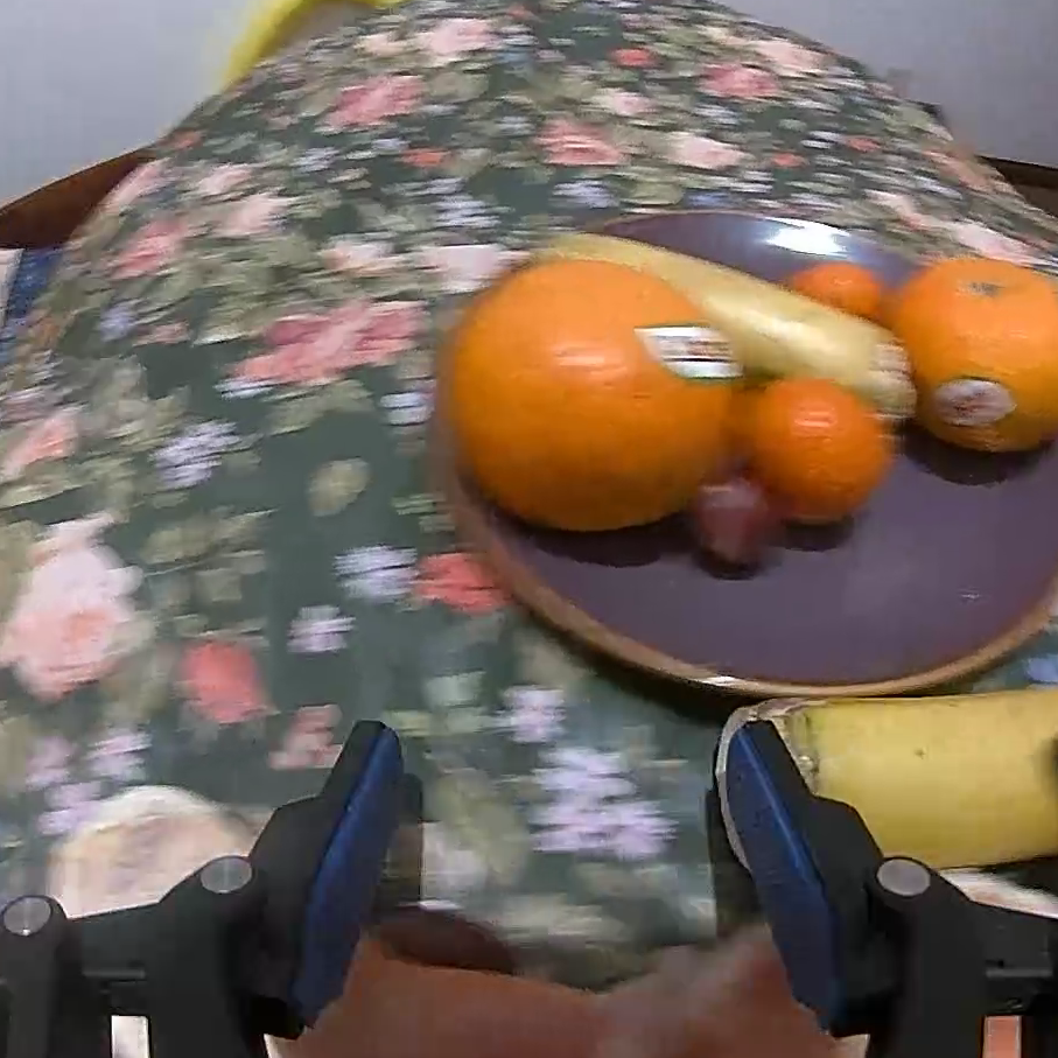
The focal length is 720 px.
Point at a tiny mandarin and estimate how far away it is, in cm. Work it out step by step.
Pixel: (815, 436)
Opposite edges: (762, 389), (864, 501)
Size in the image = √((864 − 762)² + (501 − 389)²) = 151 px
Actual size ≈ 3.6 cm
Distance = focal length × actual size / size in the image = 720 × 3.6 / 151 = 17.2 cm
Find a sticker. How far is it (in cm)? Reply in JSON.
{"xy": [972, 400], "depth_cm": 16.3}
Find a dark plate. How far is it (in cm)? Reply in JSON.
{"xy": [952, 563], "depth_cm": 16.8}
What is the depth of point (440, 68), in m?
0.39
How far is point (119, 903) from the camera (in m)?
0.10
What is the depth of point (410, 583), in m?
0.16
